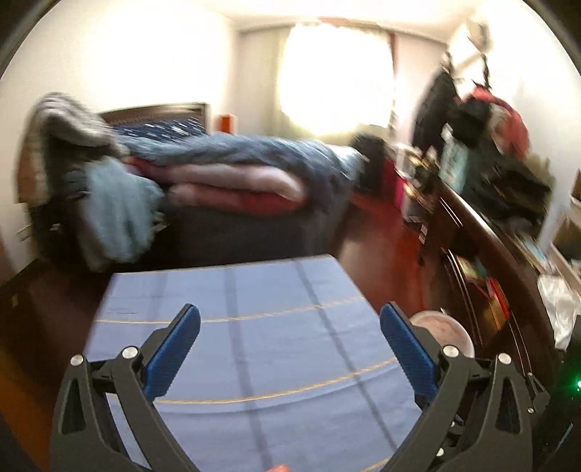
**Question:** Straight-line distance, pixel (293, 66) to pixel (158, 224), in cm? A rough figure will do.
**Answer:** roughly 307 cm

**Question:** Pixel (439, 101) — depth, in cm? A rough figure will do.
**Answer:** Looks like 109 cm.

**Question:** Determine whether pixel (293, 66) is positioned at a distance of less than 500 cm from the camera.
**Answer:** Yes.

